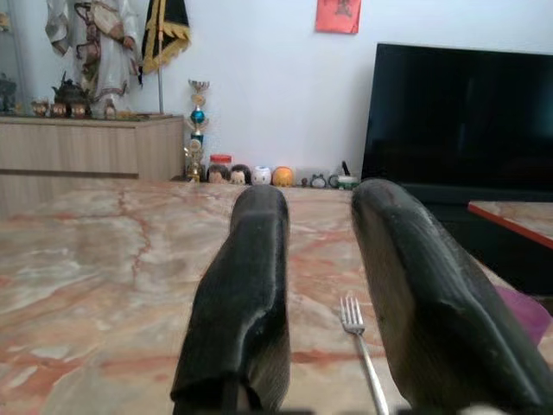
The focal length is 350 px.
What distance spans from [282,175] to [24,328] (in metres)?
1.486

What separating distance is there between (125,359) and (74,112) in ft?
3.939

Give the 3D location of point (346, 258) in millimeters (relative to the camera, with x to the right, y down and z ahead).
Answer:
(104, 80, 524)

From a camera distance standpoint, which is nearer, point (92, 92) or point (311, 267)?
point (311, 267)

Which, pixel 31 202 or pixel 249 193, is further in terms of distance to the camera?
pixel 31 202

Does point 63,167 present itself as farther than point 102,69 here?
No

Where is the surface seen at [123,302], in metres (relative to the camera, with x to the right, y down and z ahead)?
(-0.167, 0.105, 0.375)

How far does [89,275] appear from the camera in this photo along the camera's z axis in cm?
42.6

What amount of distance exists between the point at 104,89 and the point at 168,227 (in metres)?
1.153

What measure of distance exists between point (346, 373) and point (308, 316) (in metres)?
0.087

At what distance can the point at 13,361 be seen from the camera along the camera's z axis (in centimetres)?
27.7

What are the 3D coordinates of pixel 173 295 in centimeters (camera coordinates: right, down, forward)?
(-11.8, 10.2, 39.5)

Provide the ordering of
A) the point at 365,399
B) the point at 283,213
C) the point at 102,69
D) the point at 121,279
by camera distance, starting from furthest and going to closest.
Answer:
the point at 102,69 > the point at 121,279 > the point at 365,399 > the point at 283,213

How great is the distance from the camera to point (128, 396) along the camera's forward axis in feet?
0.819

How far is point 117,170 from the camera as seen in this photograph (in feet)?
3.888

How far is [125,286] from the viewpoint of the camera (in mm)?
407

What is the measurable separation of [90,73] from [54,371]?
1.517m

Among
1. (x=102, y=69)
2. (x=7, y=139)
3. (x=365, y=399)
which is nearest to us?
(x=365, y=399)

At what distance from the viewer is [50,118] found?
1.024 meters

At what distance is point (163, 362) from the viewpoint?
0.288 m

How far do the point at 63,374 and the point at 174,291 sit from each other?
0.476ft

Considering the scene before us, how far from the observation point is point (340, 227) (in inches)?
26.24

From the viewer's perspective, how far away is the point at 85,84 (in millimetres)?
1470
